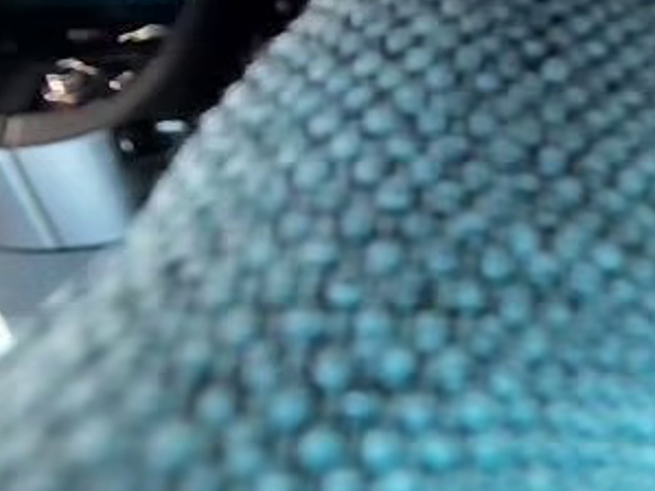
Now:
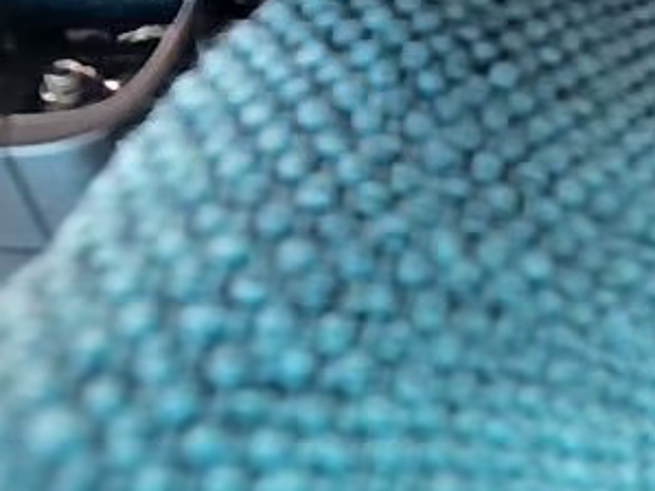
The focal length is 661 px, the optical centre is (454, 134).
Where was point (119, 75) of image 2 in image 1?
on the gripper
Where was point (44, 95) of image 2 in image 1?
on the gripper
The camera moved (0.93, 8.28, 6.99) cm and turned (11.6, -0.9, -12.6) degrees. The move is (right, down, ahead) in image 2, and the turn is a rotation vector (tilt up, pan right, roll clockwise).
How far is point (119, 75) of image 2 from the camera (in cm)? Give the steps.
Same point in image 1: it moves with the camera, so can't triangulate
Depth by eye ≈ 6.8 cm
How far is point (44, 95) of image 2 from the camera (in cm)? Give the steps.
Same point in image 1: it moves with the camera, so can't triangulate
Depth by eye ≈ 6.7 cm
